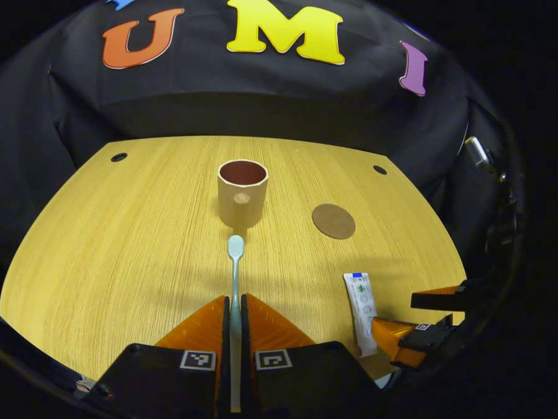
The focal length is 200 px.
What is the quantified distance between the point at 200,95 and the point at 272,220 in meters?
0.429

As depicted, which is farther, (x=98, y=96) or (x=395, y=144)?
(x=395, y=144)

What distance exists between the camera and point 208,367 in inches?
2.09

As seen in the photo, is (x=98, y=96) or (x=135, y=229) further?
(x=98, y=96)

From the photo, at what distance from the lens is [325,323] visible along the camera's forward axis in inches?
8.57

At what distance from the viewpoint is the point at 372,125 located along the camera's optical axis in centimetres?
58.2

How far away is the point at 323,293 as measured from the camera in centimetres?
25.1

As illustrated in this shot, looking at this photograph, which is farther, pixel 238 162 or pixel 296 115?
pixel 296 115

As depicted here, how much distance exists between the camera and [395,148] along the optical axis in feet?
2.158

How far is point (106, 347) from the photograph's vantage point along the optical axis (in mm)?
115

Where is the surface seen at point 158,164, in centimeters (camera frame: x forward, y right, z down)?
(39.8, -26.5, -12.1)

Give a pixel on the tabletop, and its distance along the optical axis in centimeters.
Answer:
(120,239), 23.6 centimeters

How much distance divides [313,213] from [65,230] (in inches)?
17.88

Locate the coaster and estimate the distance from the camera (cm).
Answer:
(332,221), 35.8 cm

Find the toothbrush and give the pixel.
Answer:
(235, 264)

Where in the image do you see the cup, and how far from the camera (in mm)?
[243, 192], 249 mm

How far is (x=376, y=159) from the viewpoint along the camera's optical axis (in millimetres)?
657

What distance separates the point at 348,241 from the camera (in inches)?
13.06

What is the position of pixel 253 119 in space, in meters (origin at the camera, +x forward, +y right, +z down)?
(0.531, -0.059, -0.290)

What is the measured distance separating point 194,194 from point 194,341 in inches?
12.17

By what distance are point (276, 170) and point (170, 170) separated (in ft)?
0.759
